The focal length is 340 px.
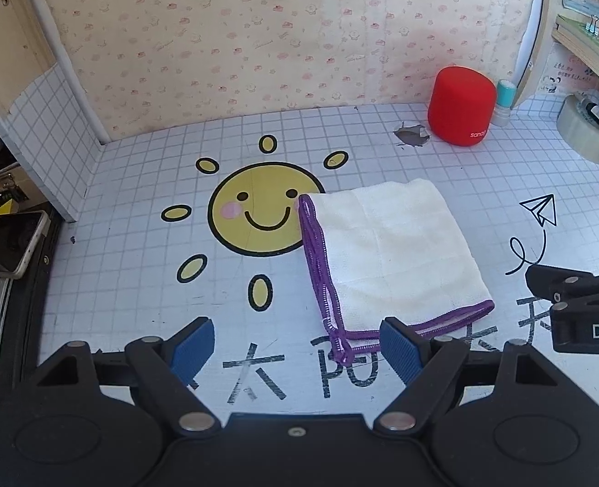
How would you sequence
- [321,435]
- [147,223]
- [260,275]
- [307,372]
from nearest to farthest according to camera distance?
[321,435], [307,372], [260,275], [147,223]

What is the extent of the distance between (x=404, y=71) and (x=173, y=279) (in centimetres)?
36.5

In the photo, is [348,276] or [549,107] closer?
[348,276]

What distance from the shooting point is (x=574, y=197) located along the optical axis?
0.321 m

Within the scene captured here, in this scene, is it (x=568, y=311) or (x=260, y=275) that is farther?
(x=260, y=275)

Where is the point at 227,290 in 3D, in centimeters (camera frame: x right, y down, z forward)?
(-6.2, 4.0, 28.6)

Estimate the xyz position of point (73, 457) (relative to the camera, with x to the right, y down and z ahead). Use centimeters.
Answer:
(-4.1, 3.9, 4.2)

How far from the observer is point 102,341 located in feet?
0.858

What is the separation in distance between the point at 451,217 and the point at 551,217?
14.0 cm

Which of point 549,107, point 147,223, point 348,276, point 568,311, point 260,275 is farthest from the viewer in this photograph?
point 549,107

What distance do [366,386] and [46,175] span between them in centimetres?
37.1

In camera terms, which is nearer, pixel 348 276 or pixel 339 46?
pixel 348 276

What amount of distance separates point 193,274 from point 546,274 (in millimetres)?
272

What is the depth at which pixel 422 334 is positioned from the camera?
245mm

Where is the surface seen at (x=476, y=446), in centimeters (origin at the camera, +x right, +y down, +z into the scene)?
(3.3, 3.7, 4.8)

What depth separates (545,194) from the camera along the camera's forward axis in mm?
327

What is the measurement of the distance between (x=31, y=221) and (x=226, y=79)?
0.275m

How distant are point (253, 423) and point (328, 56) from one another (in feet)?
1.299

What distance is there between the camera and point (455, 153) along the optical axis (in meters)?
0.366

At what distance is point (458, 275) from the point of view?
10.37 inches

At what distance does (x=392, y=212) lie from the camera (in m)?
0.303

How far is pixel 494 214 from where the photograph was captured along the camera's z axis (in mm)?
316

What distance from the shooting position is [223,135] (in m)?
0.400
